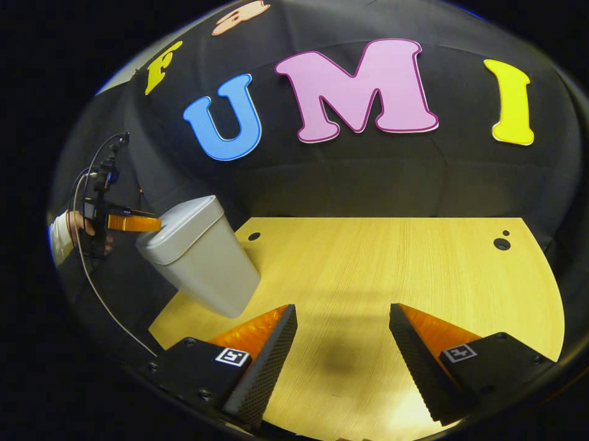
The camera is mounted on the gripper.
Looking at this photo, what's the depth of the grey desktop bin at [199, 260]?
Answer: 39.4 centimeters
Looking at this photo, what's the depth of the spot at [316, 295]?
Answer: 44.2 centimeters
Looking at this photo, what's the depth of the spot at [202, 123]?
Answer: 56.2 centimeters
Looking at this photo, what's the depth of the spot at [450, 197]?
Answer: 41.8 centimeters
